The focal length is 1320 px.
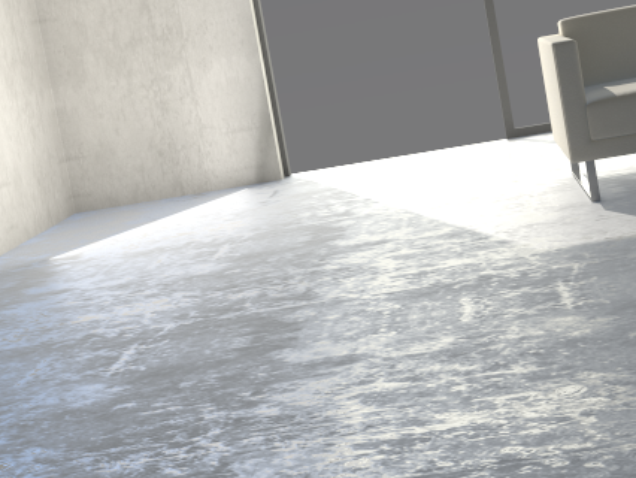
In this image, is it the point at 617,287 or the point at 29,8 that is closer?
the point at 617,287

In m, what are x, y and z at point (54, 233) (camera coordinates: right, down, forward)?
(-1.34, -0.03, 6.70)

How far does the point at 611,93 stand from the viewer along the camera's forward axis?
4774mm

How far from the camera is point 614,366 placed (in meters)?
2.79

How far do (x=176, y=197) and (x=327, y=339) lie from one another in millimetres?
4003

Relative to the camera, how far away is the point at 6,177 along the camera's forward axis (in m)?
6.46

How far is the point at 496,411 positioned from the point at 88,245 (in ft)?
12.1

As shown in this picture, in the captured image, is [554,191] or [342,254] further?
[554,191]

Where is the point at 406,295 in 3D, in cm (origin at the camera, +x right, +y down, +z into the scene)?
(25, 16, 382)

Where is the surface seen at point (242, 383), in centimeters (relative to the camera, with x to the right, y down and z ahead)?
(-18, 34, 317)

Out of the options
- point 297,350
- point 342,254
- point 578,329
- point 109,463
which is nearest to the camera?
point 109,463

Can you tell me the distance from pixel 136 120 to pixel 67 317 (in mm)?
3096

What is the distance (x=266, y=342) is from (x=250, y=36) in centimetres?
391

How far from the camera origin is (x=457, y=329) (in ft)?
10.9

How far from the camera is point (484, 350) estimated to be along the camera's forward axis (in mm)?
3087

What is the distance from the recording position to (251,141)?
729 centimetres

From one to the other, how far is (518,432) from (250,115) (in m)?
4.95

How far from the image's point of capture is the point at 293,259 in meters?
4.74

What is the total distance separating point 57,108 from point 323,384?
4696mm

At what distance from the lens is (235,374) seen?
129 inches

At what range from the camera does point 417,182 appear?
6188 millimetres

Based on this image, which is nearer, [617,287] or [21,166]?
[617,287]

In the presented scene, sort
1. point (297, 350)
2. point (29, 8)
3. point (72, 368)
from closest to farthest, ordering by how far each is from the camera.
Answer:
1. point (297, 350)
2. point (72, 368)
3. point (29, 8)
